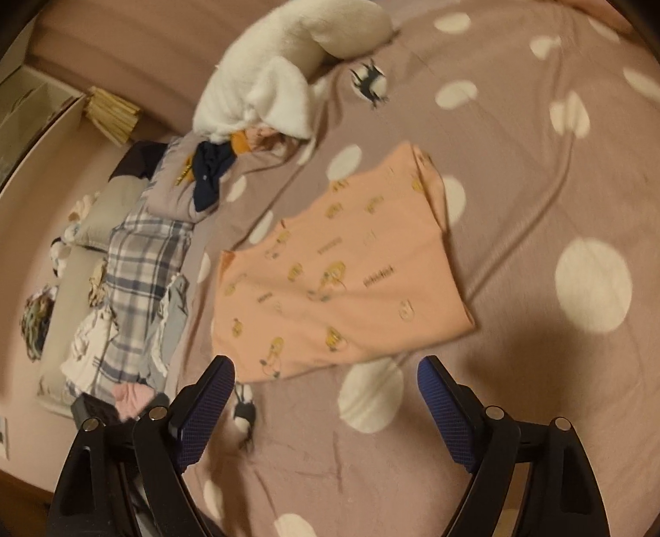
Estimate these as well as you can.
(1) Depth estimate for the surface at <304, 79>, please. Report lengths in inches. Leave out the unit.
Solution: 15
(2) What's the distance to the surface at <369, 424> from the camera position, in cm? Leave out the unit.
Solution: 17
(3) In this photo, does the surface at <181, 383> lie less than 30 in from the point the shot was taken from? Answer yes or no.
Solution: Yes.
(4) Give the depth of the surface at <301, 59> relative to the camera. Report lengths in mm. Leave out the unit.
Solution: 366
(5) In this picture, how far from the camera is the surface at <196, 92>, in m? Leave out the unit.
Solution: 1.02
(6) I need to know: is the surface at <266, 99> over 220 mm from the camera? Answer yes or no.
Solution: Yes.
